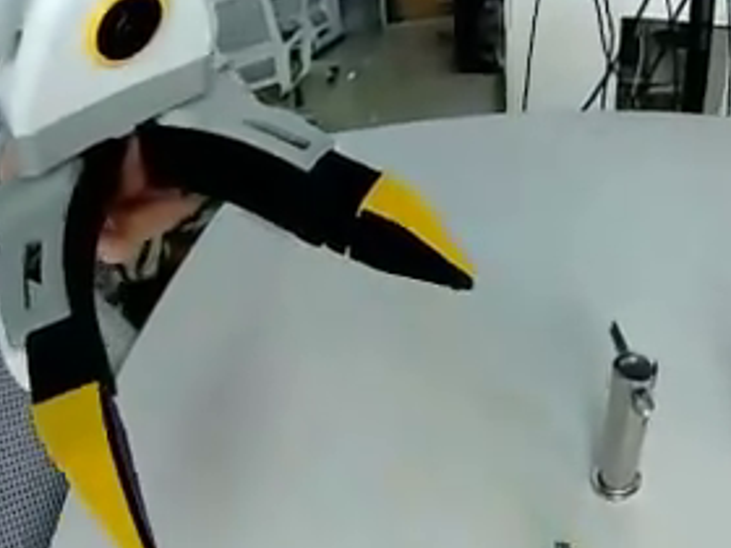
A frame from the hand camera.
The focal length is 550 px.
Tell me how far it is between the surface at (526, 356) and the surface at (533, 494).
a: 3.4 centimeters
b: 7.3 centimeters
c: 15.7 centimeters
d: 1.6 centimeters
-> b
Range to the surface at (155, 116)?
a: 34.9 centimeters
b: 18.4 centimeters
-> b
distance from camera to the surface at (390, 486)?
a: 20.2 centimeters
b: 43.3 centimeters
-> a
